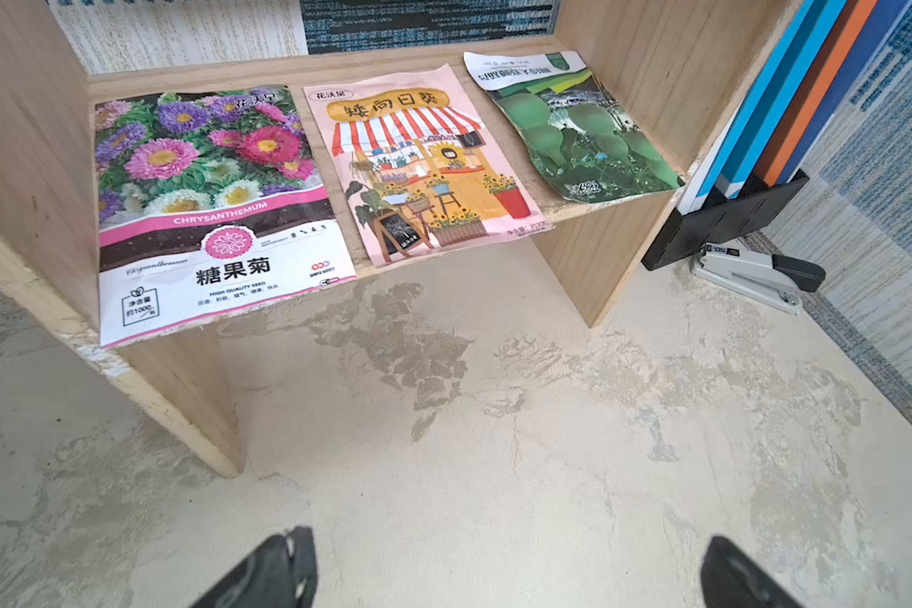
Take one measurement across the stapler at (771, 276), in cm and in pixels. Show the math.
Real size ≈ 14.5 cm
Edges: (700, 251), (811, 291)
Size in pixels = √((811 − 700)² + (291 − 251)²) = 118 px
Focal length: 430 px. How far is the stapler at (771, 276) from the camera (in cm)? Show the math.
Distance from the camera = focal length × real size ÷ size in pixels = 430 × 14.5 ÷ 118 = 52.8 cm
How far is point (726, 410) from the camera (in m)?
0.482
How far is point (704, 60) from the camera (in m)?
0.299
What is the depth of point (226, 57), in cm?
44.1
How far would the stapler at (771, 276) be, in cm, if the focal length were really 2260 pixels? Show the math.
Distance from the camera = focal length × real size ÷ size in pixels = 2260 × 14.5 ÷ 118 = 277.7 cm
